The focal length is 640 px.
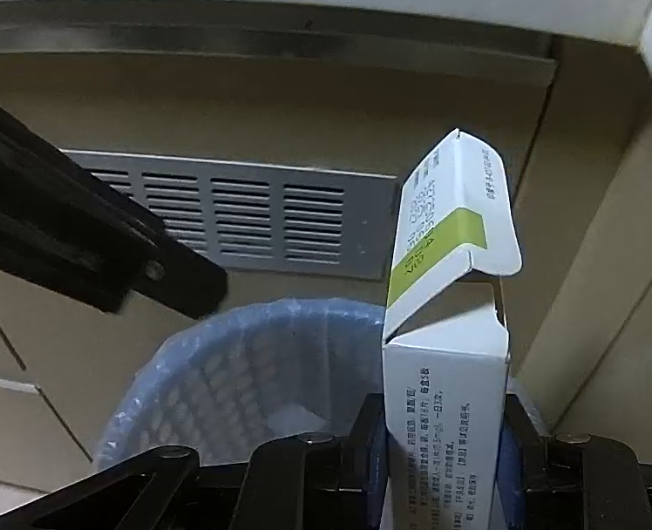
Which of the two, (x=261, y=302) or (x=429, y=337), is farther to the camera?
(x=261, y=302)

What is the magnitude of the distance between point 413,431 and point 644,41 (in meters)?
0.17

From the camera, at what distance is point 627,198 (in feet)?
0.90

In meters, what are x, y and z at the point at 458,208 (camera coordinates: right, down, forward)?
(0.025, -0.011, 0.122)

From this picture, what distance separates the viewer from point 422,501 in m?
0.12

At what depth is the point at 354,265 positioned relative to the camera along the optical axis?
14.32 inches

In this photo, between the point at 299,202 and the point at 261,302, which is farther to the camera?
the point at 261,302

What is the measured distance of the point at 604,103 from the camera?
26.2 centimetres

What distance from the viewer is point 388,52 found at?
256 mm

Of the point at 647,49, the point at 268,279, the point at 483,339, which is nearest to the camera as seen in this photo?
the point at 483,339

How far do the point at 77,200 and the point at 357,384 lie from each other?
0.31m

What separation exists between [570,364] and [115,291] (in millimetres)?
265

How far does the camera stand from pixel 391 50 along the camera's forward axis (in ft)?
0.84

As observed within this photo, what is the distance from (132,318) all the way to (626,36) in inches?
13.64

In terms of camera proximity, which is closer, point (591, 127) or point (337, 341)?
point (591, 127)

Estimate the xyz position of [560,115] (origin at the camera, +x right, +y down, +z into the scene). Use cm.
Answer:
(10.2, -6.6, 27.0)

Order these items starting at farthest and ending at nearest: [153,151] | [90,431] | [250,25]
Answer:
[90,431]
[153,151]
[250,25]

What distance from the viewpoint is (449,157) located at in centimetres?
14.1

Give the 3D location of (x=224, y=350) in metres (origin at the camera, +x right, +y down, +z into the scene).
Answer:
(-0.060, 0.050, 0.381)

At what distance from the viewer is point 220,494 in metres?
0.09

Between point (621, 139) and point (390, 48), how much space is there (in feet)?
0.38

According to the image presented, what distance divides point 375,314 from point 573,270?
117mm

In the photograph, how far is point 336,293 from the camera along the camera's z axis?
38.5 cm
